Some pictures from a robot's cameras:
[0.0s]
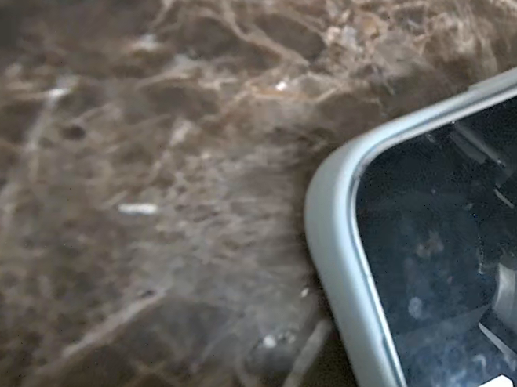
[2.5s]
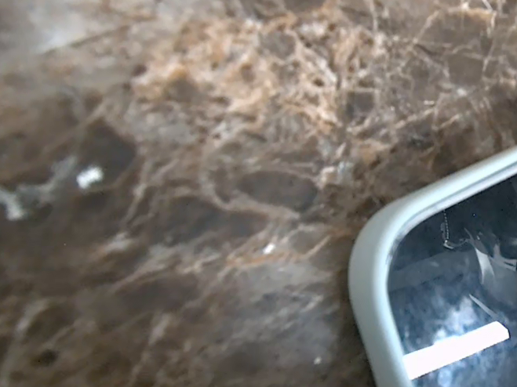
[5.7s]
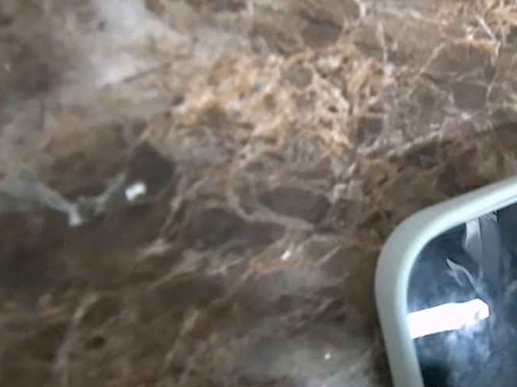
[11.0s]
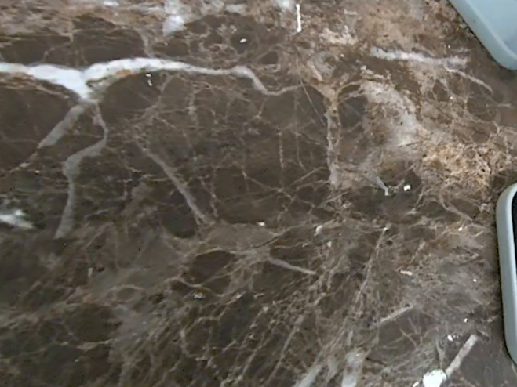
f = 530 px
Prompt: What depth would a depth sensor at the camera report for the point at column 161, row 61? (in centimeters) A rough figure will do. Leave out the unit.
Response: 21

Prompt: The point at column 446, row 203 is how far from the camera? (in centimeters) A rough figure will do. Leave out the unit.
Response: 21

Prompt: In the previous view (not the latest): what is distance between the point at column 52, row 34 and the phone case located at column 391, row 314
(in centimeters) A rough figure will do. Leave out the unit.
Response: 7

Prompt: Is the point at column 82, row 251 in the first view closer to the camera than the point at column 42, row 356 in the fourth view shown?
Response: Yep.

